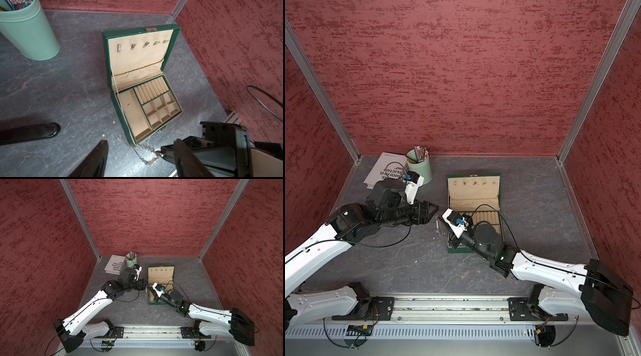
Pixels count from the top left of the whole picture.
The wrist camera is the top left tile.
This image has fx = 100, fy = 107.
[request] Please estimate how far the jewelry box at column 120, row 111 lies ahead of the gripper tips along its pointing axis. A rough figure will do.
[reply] 18 cm
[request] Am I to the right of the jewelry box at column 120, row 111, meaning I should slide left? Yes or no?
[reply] yes
